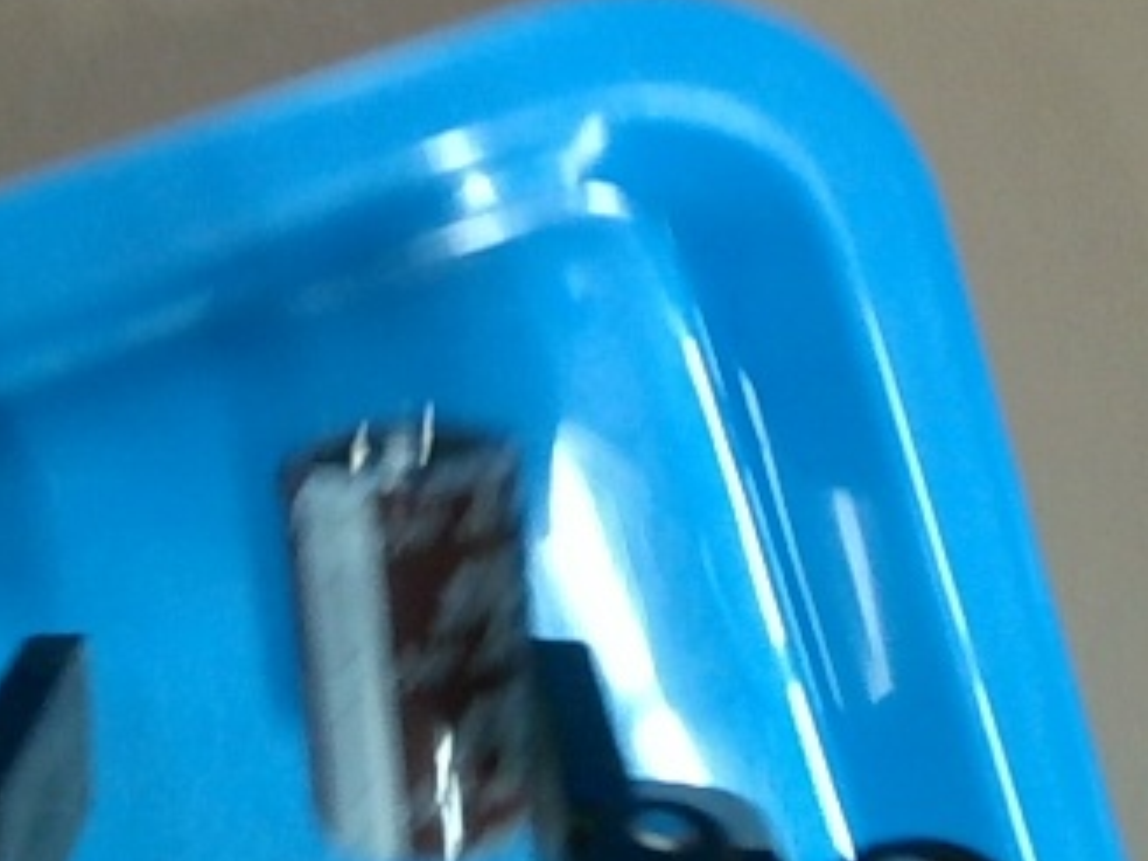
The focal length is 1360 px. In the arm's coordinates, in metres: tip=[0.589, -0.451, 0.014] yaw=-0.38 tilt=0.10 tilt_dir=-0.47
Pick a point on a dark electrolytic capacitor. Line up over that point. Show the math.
Dark electrolytic capacitor: pixel (418, 649)
Where the gripper would land: (303, 755)
Gap right in the picture ≈ 0.012 m
Gap up in the picture ≈ 0.021 m
Picture right, in the arm's axes = (cos(yaw), sin(yaw)) = (cos(-0.38), sin(-0.38)) = (0.929, -0.371)
Picture up, in the arm's axes = (-sin(yaw), cos(yaw)) = (0.371, 0.929)
Move = gap right · picture right + gap up · picture up = 0.012 · (0.929, -0.371) + 0.021 · (0.371, 0.929) = (0.019, 0.015) m
Goal = tip + move = (0.589, -0.451) + (0.019, 0.015) = (0.608, -0.436) m
Distance to move = √(0.019² + 0.015²) = 0.024 m
Already lined up (within 0.02 m)? 0.024 ≥ 0.02, so no
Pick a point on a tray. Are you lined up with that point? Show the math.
Tray: pixel (796, 124)
Where the gripper would land: (303, 755)
Gap right in the picture ≈ 0.055 m
Gap up in the picture ≈ 0.076 m
Picture right, in the arm's axes = (cos(yaw), sin(yaw)) = (cos(-0.38), sin(-0.38)) = (0.929, -0.371)
Picture up, in the arm's axes = (-sin(yaw), cos(yaw)) = (0.371, 0.929)
Move = gap right · picture right + gap up · picture up = 0.055 · (0.929, -0.371) + 0.076 · (0.371, 0.929) = (0.079, 0.050) m
Goal = tip + move = (0.589, -0.451) + (0.079, 0.050) = (0.668, -0.401) m
Distance to move = √(0.079² + 0.050²) = 0.093 m
Lined up (within 0.02 m)? 0.093 ≥ 0.02, so no
